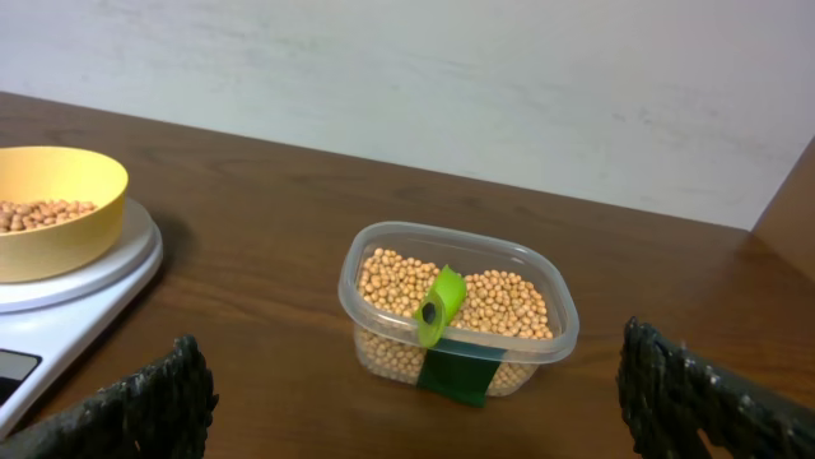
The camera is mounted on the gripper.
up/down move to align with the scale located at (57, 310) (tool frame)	Down: 8.6 centimeters.
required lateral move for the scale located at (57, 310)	Left.
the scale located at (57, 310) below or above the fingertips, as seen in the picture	Above.
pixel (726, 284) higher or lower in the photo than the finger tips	Higher.
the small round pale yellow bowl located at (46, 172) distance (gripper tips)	35.0 centimeters.
